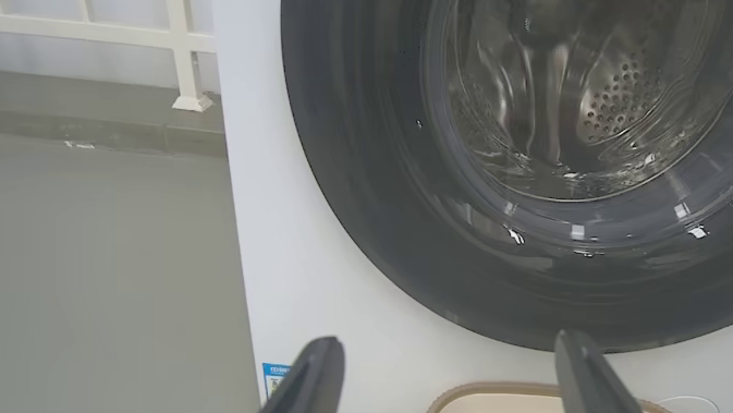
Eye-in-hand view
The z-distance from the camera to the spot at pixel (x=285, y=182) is 0.455 meters.
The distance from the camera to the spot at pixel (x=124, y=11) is 1.270 meters.
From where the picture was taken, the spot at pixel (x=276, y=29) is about 0.402 meters away.
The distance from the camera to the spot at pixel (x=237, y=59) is 0.417 meters.
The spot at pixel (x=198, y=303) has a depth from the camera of 0.829 meters.
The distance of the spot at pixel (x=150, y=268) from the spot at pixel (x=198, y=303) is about 0.124 meters.
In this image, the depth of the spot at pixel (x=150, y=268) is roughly 0.902 meters.
